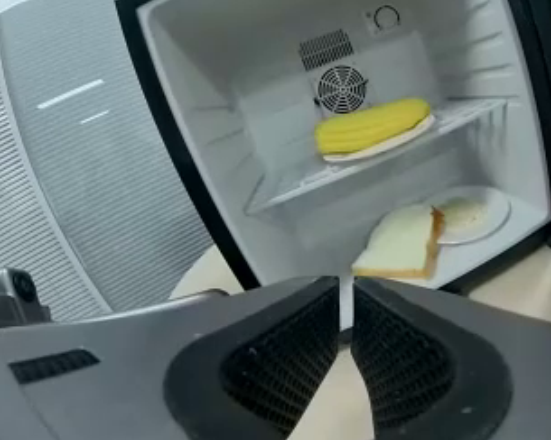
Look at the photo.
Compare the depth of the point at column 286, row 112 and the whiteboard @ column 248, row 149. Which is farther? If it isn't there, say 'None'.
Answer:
None
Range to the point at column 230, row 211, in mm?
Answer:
286 mm
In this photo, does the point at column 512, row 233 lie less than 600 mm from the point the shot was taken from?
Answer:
Yes
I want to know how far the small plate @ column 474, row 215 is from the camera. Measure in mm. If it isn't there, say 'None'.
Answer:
324 mm
